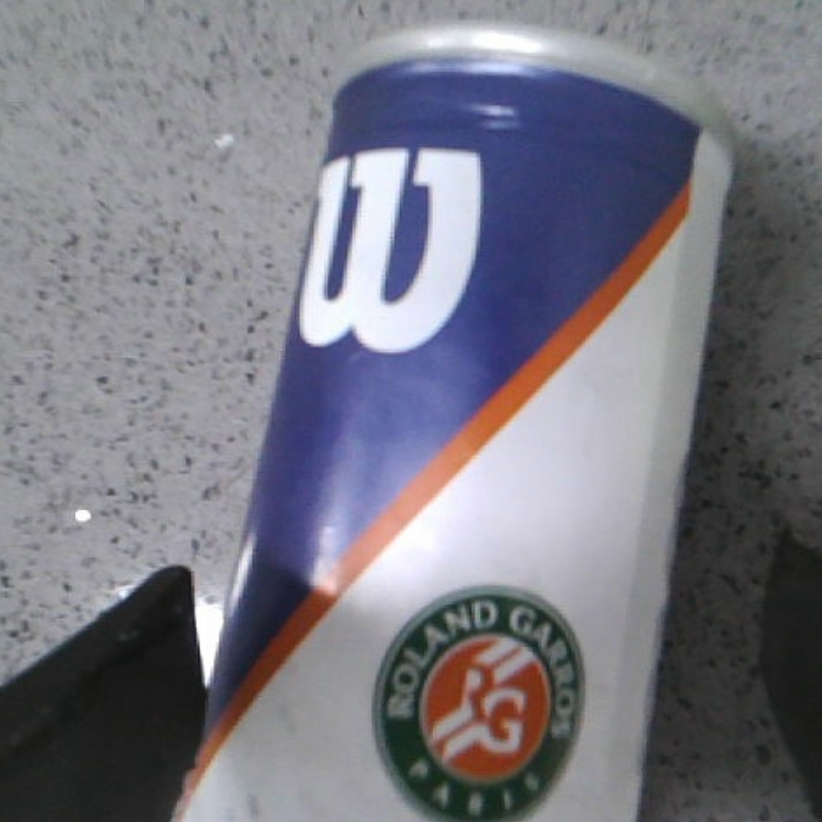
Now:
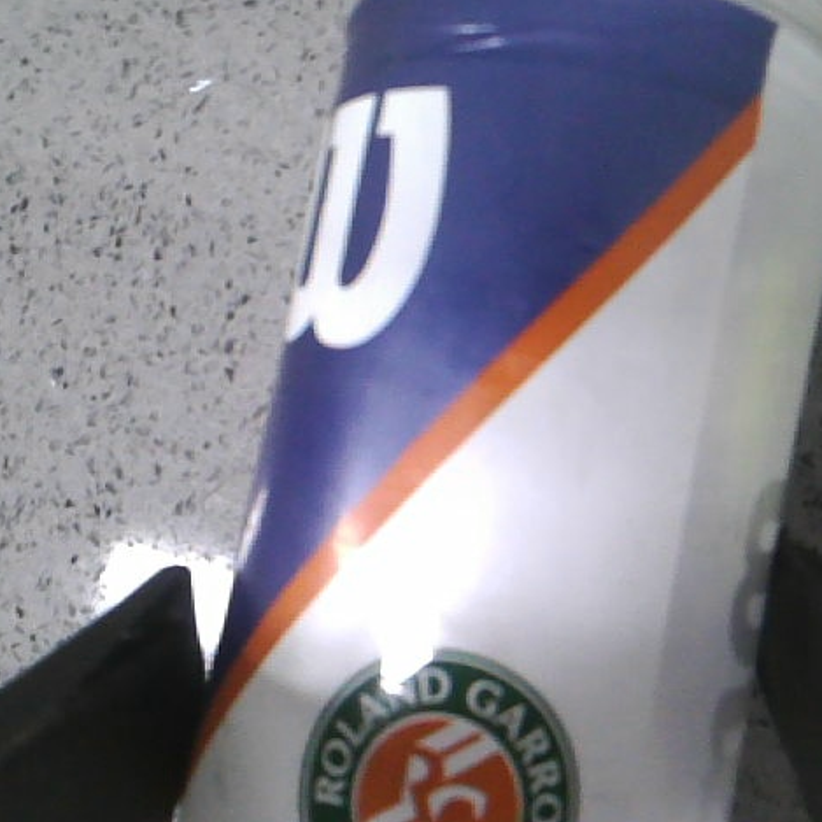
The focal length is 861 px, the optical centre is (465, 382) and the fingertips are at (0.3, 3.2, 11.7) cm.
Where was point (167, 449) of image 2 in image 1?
[196, 443]
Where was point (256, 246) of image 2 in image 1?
[273, 271]
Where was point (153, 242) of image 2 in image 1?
[185, 270]
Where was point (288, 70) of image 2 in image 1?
[298, 126]
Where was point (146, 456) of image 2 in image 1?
[178, 450]
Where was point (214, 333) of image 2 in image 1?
[237, 345]
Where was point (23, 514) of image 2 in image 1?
[70, 502]
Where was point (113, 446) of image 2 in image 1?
[149, 441]
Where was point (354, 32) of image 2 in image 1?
[356, 95]
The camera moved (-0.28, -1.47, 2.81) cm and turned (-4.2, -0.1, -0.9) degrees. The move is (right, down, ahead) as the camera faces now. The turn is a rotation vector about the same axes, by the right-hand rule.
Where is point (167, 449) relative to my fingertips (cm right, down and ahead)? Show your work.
Match in image 1: (196, 443)
Lens distortion: small
Without the rotation = (196, 443) rotated by (4.2, 0.1, 0.9) degrees = (198, 376)
Shift in y = 376 - 449 = -73 px
Pixels from centre = 376 - 382 = -6 px
Depth = (focal length × move down - pixels from centre × move ahead) / shift = (861 × (-1.47) - (-6) × 2.81) / (-73) = (-1265.67 - (-16.86)) / (-73) = -1248.81 / (-73) = 17.1 cm
Right of the camera = (x - centre x) × depth / focal length = (167 - 465) × 17.1 / 861 = -5.9 cm
Down from the camera = (y - centre y) × depth / focal length = (449 - 382) × 17.1 / 861 = 1.3 cm
Offset = (right, down, depth) - fingertips = (-5.9, 1.3, 17.1) - (0.3, 3.2, 11.7) = (-6.2, -1.9, 5.4) cm
If I closed now, would that point be between the fingertips? no
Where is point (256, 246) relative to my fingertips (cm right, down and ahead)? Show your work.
Match in image 1: (273, 271)
Lens distortion: small
Without the rotation = (273, 271) rotated by (4.2, 0.1, 0.9) degrees = (274, 203)
Shift in y = 203 - 246 = -43 px
Pixels from centre = 203 - 382 = -179 px
Depth = (focal length × move down - pixels from centre × move ahead) / shift = (861 × (-1.47) - (-179) × 2.81) / (-43) = (-1265.67 - (-502.99)) / (-43) = -762.68 / (-43) = 17.7 cm
Right of the camera = (x - centre x) × depth / focal length = (256 - 465) × 17.7 / 861 = -4.3 cm
Down from the camera = (y - centre y) × depth / focal length = (246 - 382) × 17.7 / 861 = -2.8 cm
Offset = (right, down, depth) - fingertips = (-4.3, -2.8, 17.7) - (0.3, 3.2, 11.7) = (-4.6, -6.0, 6.0) cm
If I closed now, would that point be between the fingertips? no
